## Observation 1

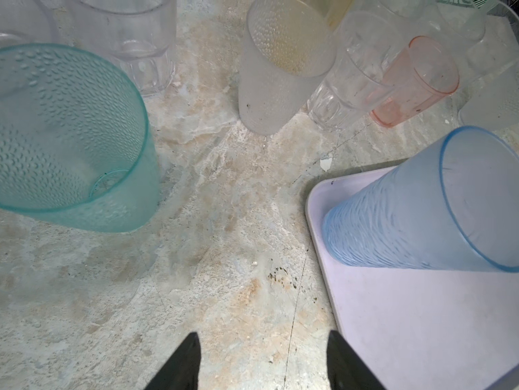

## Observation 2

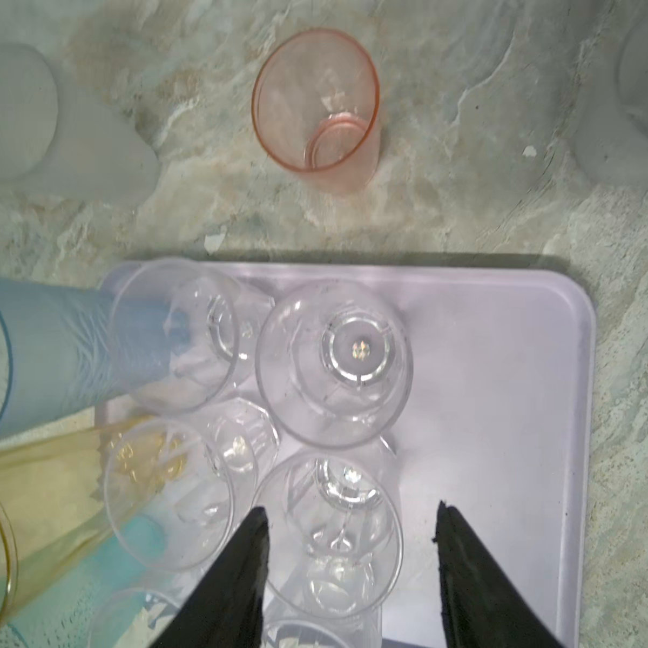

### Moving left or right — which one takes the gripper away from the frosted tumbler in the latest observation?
right

